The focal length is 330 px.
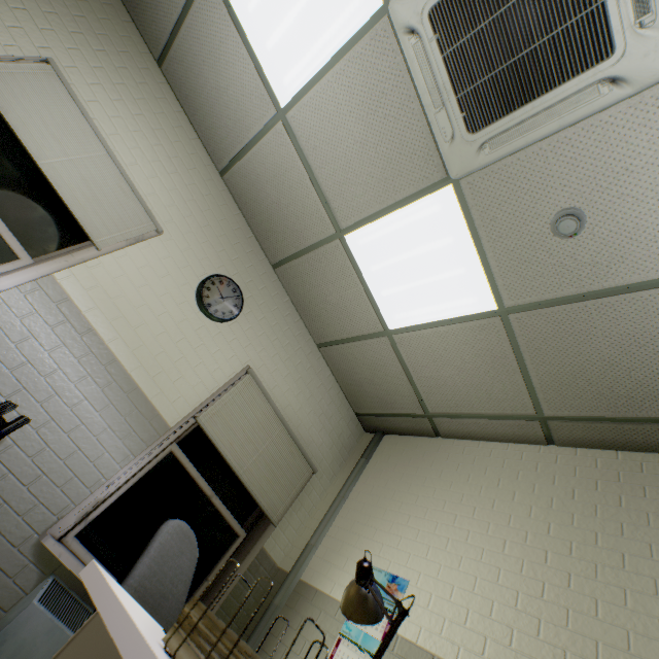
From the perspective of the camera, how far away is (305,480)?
330 centimetres

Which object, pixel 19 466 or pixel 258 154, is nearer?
pixel 19 466

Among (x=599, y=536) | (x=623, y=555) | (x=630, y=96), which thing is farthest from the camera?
(x=599, y=536)

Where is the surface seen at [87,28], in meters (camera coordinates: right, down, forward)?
(-1.90, -2.36, 2.59)

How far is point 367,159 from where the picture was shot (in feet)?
7.73

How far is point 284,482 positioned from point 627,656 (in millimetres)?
2419

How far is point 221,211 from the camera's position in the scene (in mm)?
3184

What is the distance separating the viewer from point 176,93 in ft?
9.80

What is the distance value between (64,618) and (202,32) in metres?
4.04

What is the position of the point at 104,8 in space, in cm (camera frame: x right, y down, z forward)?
(-185, -263, 271)

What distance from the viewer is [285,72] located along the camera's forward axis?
92.7 inches

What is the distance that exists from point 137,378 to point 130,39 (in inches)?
113

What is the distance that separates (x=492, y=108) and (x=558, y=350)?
63.8 inches

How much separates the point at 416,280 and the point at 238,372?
177 cm

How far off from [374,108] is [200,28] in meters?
1.60

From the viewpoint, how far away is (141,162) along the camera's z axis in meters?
2.72

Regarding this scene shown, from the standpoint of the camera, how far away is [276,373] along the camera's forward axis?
3.33 metres

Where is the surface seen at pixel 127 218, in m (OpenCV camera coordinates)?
(-1.54, -0.85, 2.52)

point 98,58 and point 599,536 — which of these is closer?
point 599,536

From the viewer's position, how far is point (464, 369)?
2.83 metres

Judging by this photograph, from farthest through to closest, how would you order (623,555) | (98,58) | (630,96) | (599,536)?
(98,58), (599,536), (623,555), (630,96)

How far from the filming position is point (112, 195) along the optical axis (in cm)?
247

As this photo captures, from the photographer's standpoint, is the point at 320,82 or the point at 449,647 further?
the point at 320,82
